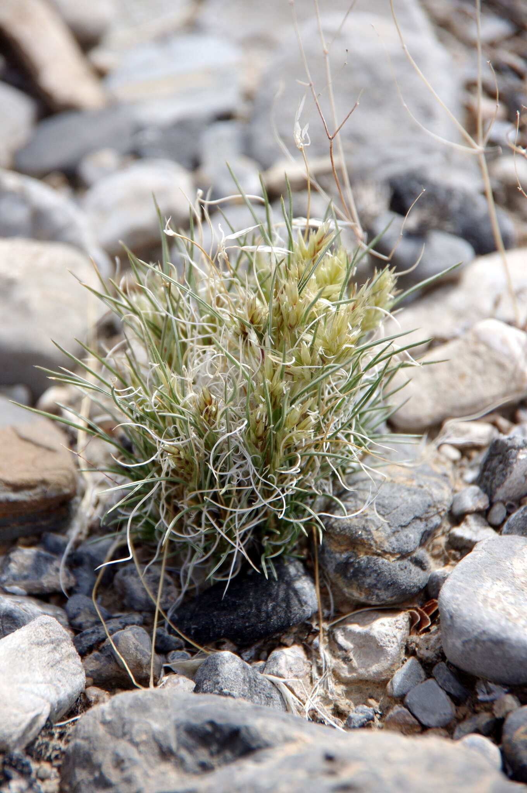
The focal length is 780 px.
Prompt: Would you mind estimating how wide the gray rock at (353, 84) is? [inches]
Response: 4.4 in

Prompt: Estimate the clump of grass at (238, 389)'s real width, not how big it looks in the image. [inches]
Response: 4.1 in

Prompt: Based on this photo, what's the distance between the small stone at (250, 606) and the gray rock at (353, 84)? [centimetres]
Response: 32.5 cm

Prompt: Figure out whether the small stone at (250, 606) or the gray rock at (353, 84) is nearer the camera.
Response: the small stone

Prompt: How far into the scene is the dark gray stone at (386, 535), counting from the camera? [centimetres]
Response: 22.1 cm

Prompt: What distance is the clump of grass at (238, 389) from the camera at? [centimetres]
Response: 21.5 cm

